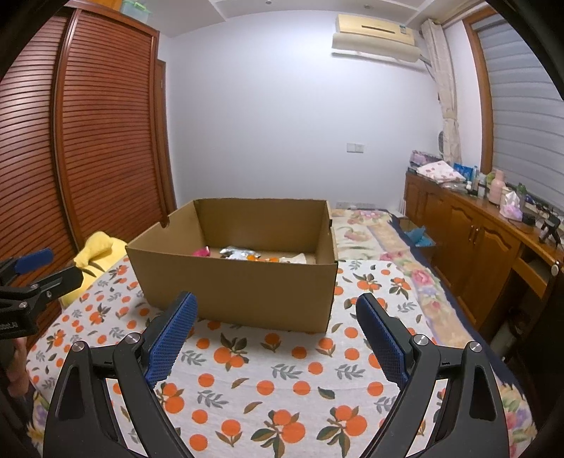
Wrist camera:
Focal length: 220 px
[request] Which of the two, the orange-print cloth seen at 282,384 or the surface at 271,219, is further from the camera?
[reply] surface at 271,219
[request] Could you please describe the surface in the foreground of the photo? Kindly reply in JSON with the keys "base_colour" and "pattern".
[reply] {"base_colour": "white", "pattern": "orange fruit and leaves"}
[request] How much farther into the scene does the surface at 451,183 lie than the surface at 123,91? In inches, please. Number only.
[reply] 20.3
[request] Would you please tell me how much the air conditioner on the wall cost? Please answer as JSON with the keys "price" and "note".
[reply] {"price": null, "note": "The price can't be told from the photo."}
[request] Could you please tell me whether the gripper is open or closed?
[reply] It is open.
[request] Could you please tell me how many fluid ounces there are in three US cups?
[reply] There are 24 US fluid ounces in three US cups.
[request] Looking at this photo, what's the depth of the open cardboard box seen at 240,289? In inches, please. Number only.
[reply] 10.3
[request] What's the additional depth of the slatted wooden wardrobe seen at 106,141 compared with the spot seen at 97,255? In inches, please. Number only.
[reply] 5.9
